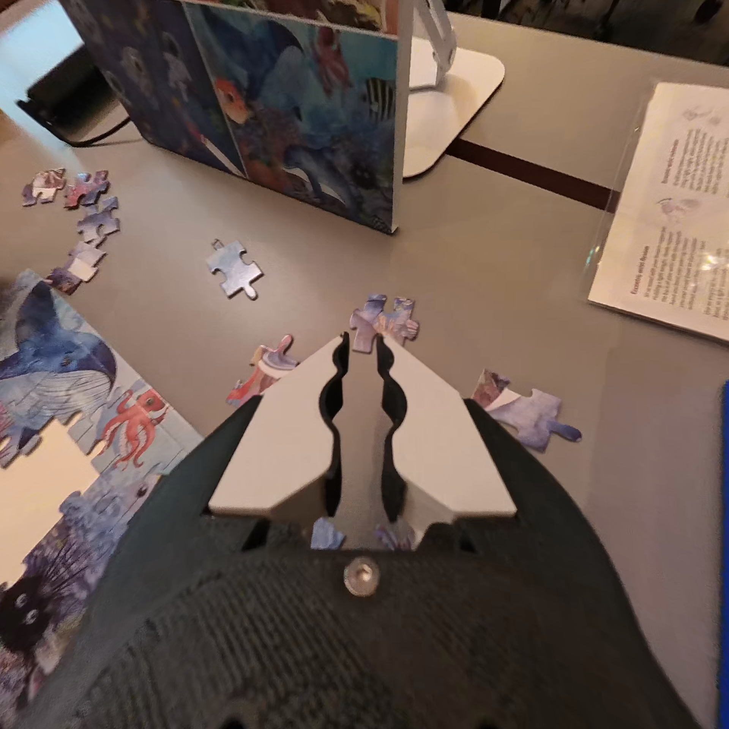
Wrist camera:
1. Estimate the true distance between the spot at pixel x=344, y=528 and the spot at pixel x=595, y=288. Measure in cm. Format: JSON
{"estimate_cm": 21.7}
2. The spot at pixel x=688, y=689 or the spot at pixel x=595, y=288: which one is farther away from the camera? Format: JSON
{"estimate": "spot at pixel x=595, y=288"}
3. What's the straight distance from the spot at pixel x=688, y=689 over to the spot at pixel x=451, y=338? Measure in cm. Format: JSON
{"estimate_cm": 19.4}
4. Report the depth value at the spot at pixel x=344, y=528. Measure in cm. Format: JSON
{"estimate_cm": 17.5}
